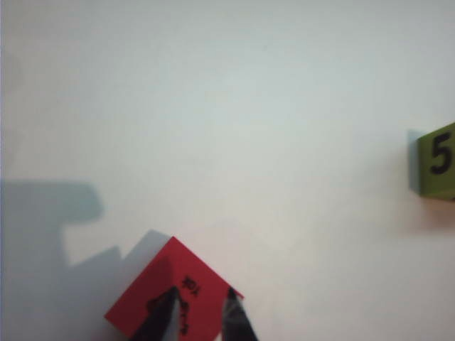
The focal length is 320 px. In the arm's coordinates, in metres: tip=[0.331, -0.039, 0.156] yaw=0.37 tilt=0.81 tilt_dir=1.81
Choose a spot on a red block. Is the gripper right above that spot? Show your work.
Red block: pixel (169, 266)
Where the gripper would land: (193, 287)
Offset right in the picture ≈ -0.013 m
Offset up in the picture ≈ 0.010 m
Picture right, in the arm's axes = (cos(yaw), sin(yaw)) = (cos(0.37), sin(0.37)) = (0.932, 0.362)
Picture up, in the arm's axes = (-sin(yaw), cos(yaw)) = (-0.362, 0.932)
Move = offset right * picture right + offset up * picture up = -0.013 * (0.932, 0.362) + 0.010 * (-0.362, 0.932) = (-0.016, 0.005) m
Target = tip + move = (0.331, -0.039) + (-0.016, 0.005) = (0.315, -0.034) m
Distance to move = sqrt((-0.016)^2 + 0.005^2) = 0.017 m
Lined up (within 0.02 m)? 0.017 < 0.02, so yes
